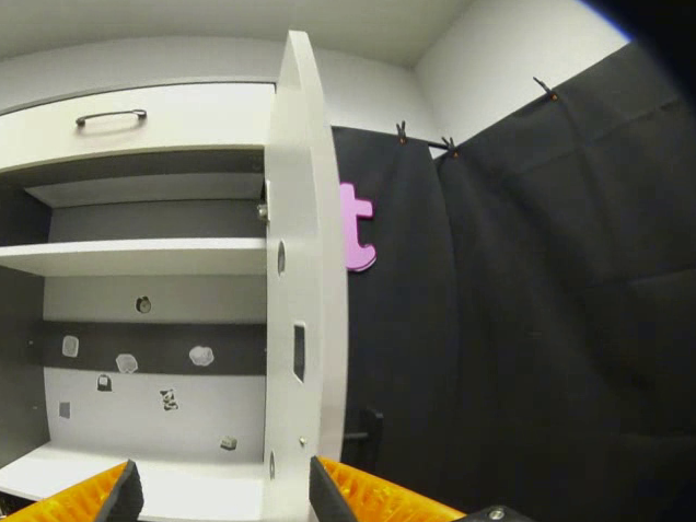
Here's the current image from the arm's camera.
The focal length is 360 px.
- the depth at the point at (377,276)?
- around 41.5 inches
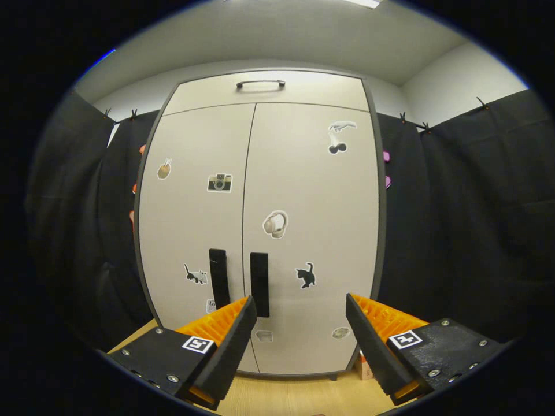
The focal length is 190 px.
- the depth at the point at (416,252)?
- around 30.9 inches
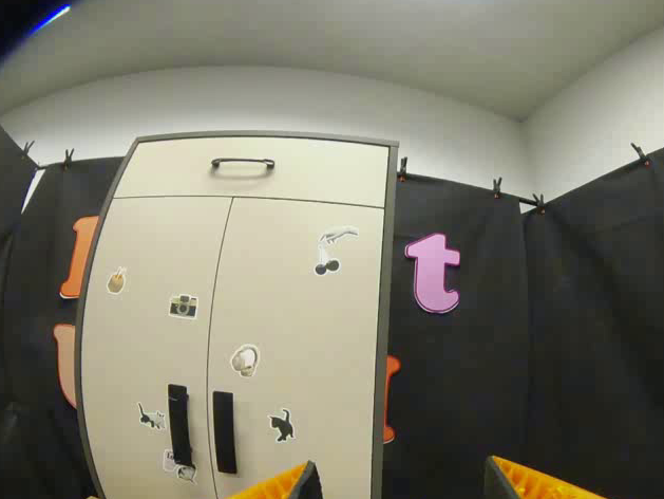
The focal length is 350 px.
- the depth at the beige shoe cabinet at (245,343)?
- around 19.2 inches
